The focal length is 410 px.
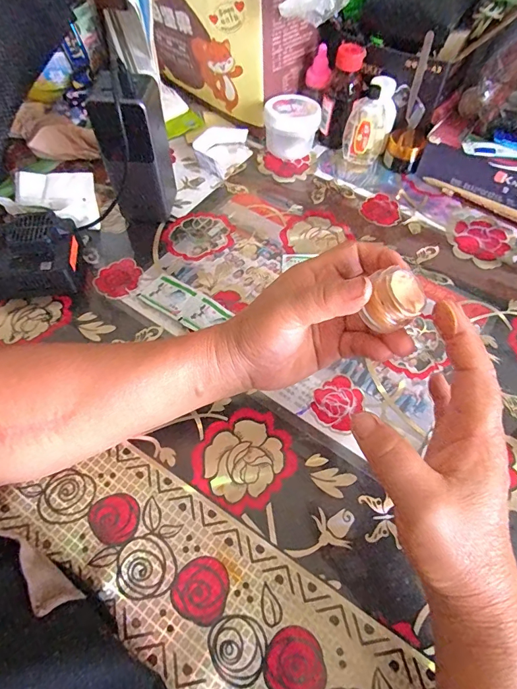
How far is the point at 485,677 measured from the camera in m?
0.179

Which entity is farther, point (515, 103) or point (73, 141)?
point (73, 141)

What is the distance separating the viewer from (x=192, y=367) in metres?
0.271

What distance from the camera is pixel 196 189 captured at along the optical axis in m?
0.489

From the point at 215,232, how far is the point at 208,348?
0.722 feet

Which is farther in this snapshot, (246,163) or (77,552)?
(246,163)

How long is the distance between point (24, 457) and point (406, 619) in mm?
264

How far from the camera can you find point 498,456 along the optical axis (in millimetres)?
197

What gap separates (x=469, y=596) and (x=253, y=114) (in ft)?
1.768

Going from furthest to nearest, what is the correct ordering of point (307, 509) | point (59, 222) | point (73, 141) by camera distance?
point (73, 141)
point (59, 222)
point (307, 509)

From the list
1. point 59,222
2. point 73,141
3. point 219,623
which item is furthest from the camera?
point 73,141

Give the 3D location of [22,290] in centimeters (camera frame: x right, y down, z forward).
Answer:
(-22.4, -5.2, 39.2)

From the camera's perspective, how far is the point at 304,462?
12.34 inches

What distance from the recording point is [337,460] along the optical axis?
0.314 m

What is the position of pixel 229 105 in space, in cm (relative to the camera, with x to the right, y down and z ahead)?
(-3.8, -30.5, 53.0)

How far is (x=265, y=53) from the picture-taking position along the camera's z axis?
1.523 feet

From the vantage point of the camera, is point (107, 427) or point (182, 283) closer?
point (107, 427)

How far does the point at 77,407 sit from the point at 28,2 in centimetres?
50.2

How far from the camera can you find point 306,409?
33.9 centimetres

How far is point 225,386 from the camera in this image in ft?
0.925

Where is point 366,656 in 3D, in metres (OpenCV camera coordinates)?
(0.066, 0.189, 0.249)

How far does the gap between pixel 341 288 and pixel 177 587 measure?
0.217 meters

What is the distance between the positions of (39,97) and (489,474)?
27.07 inches
